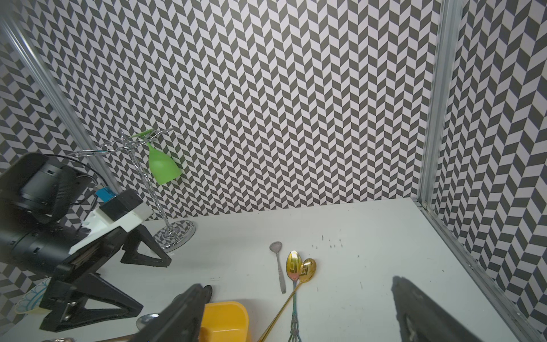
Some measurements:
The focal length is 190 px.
Work out how far the spot at pixel (434,284) is from the camera's viewpoint. Roughly is fine.
About 41 centimetres
Tell me the distance between the camera and the spot at pixel (236,211). Roughly is fine.
About 78 centimetres
Determine whether the spot at pixel (145,38) is positioned farther from the camera than the spot at pixel (297,301).
Yes
